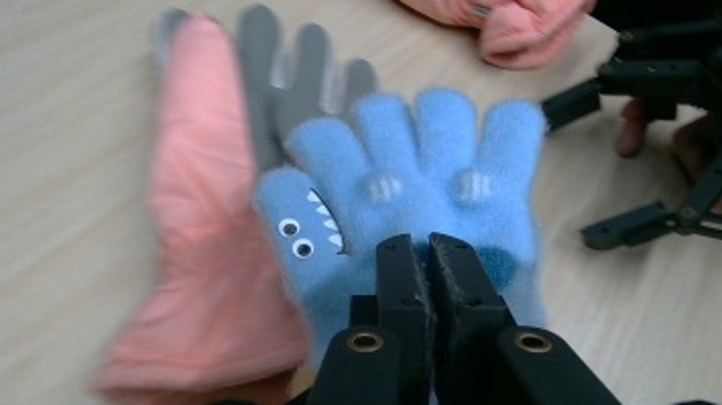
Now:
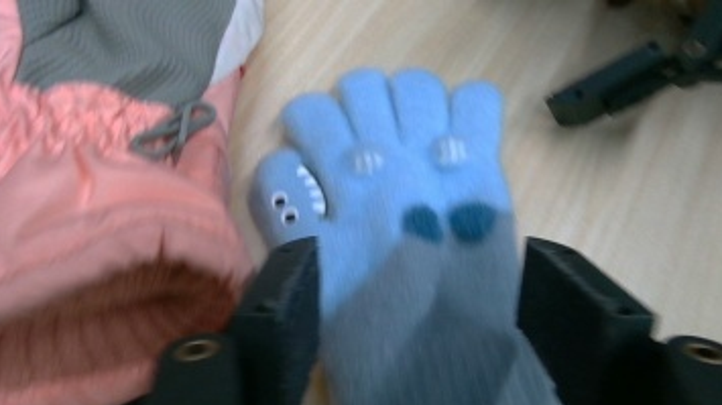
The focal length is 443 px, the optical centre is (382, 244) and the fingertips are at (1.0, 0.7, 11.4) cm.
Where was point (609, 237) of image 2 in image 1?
[627, 337]
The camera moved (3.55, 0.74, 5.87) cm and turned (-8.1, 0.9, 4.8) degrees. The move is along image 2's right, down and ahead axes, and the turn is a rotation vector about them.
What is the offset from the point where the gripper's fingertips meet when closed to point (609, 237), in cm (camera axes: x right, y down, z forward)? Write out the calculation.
Same point in image 1: (627, 337)
Lens distortion: small
Corrected for the turn = (627, 337) rotated by (8.1, -0.9, -4.8) degrees = (618, 253)
Shift in y = 253 - 237 = 16 px
Pixels from centre = 253 - 244 = 9 px
Depth = (focal length · move down - pixels from centre · move ahead) / shift = (443 · 0.74 - 9 · 5.87) / 16 = (327.82 - 52.83) / 16 = 274.99 / 16 = 17.2 cm
Right of the camera = (x - centre x) · depth / focal length = (609 - 382) · 17.2 / 443 = 8.8 cm
Down from the camera = (y - centre y) · depth / focal length = (237 - 244) · 17.2 / 443 = -0.3 cm
From the fingertips = (right, down, depth) - fingertips = (8.8, -0.3, 17.2) - (1.0, 0.7, 11.4) = (7.8, -1.0, 5.8) cm
Between the fingers? no
